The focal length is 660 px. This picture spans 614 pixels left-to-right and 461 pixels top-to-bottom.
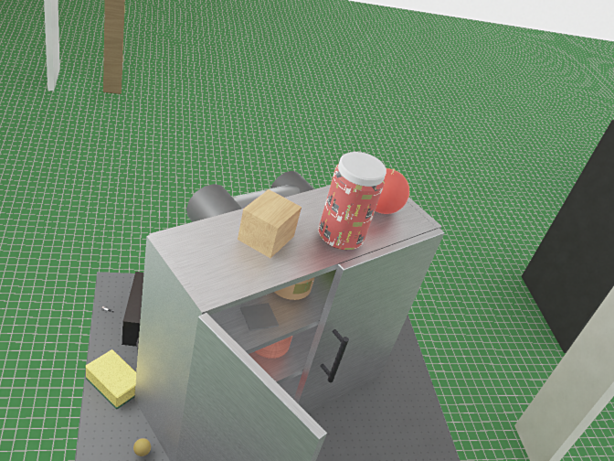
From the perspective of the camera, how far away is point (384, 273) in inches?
44.36

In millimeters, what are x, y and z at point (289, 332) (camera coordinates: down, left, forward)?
(169, 30, 1090)

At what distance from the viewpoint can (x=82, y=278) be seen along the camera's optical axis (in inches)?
101.65

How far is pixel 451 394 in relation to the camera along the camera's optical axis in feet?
8.296

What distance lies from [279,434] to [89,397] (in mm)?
537

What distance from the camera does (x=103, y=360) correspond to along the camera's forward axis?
1.260 m

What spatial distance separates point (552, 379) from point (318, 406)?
4.148 feet

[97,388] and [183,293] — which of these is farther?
[97,388]

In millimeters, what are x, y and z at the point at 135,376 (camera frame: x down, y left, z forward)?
(277, 326, 1249)

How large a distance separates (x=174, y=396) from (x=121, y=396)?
0.626ft

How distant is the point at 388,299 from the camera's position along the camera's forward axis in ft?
3.948

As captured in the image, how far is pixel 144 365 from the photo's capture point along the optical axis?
1156mm

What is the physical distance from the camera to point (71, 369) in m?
2.259

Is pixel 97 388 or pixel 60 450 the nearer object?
pixel 97 388

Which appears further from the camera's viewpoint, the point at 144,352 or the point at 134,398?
the point at 134,398

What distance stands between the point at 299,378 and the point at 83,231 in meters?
1.724

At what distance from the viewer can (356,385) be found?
137.7cm
